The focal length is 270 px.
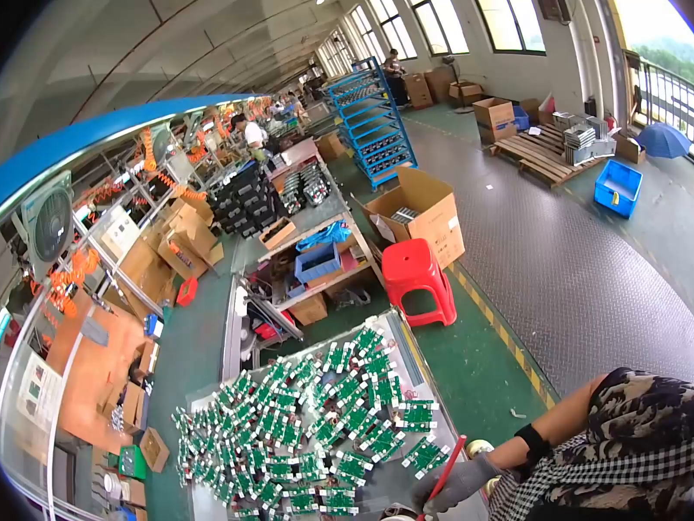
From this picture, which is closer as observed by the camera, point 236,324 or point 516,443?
point 516,443

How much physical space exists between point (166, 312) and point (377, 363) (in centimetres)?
168.8

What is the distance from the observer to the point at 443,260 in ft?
6.033

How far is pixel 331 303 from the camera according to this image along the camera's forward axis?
2.015 m

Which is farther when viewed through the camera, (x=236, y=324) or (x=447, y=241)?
(x=447, y=241)

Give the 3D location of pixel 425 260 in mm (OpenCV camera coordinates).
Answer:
(419, -2, 1380)

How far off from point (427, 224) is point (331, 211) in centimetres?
60.3

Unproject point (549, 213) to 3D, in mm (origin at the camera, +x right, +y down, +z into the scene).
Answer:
(1711, -415, 1770)

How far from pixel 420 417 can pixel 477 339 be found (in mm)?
1020

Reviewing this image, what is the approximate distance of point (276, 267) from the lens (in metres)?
2.105

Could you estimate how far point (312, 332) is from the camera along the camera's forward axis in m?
2.055

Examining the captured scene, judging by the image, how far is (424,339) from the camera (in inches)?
62.70

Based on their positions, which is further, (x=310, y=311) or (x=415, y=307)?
(x=310, y=311)

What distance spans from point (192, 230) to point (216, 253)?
0.275 meters

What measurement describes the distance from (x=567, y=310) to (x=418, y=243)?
1071 millimetres

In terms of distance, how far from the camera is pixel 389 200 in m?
2.248

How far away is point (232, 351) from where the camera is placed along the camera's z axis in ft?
3.829

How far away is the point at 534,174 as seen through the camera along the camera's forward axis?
86.54 inches

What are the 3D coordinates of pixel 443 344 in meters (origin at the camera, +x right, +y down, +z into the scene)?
(0.580, 0.510, 1.485)

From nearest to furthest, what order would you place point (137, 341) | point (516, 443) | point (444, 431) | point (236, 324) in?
1. point (516, 443)
2. point (444, 431)
3. point (236, 324)
4. point (137, 341)

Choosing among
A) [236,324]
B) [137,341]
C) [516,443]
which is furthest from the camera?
[137,341]

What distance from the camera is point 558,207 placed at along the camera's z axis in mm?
1774

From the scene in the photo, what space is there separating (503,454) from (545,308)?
4.840 ft
